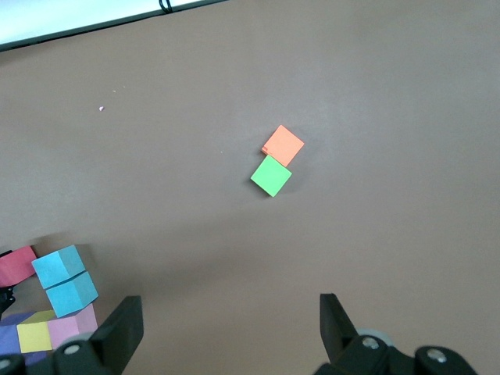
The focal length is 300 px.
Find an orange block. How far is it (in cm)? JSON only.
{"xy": [283, 144], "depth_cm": 58.2}
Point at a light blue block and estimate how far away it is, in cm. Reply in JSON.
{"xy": [56, 267], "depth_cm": 60.0}
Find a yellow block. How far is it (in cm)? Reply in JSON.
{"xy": [33, 335], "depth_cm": 60.7}
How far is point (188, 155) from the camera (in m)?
0.646
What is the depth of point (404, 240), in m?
0.653
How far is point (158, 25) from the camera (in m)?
0.631
